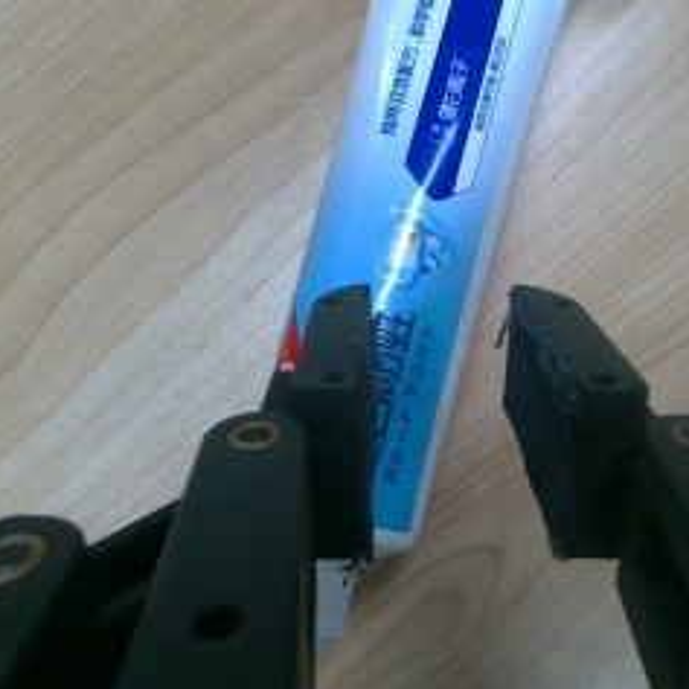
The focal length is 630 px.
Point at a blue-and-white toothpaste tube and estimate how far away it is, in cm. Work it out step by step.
Position in the image: (454, 53)
Edge pixels: (315, 232), (483, 279)
Apparent size = sqrt((483 - 315)^2 + (279 - 232)^2) = 174 px
Real size ≈ 3.7 cm
Depth = focal length * real size / apparent size = 630 * 3.7 / 174 = 13.4 cm
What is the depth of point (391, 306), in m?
0.13
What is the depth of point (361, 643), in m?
0.15
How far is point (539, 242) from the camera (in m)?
0.16
